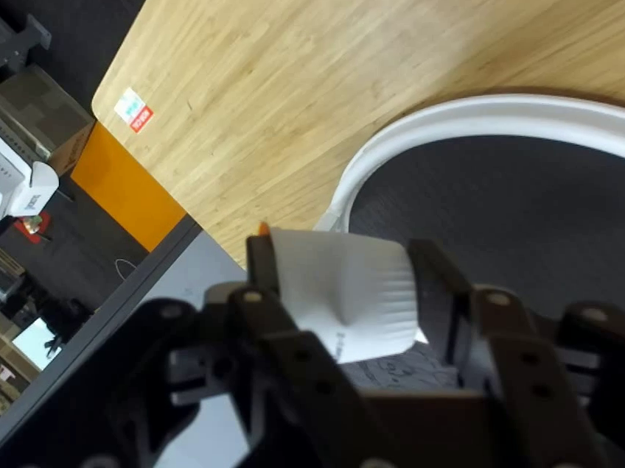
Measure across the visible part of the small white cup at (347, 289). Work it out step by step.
Actual size ≈ 4.0 cm
Endpoints: (339, 232), (357, 361)
Size in the image = √((357 - 339)² + (361 - 232)²) = 130 px
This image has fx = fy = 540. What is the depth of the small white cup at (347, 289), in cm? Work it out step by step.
Depth = focal length × actual size / size in the image = 540 × 4.0 / 130 = 16.6 cm
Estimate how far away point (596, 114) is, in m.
0.298
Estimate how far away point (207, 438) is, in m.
1.023
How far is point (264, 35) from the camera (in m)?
0.412
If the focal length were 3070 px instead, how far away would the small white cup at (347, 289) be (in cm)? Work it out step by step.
Depth = focal length × actual size / size in the image = 3070 × 4.0 / 130 = 94.5 cm
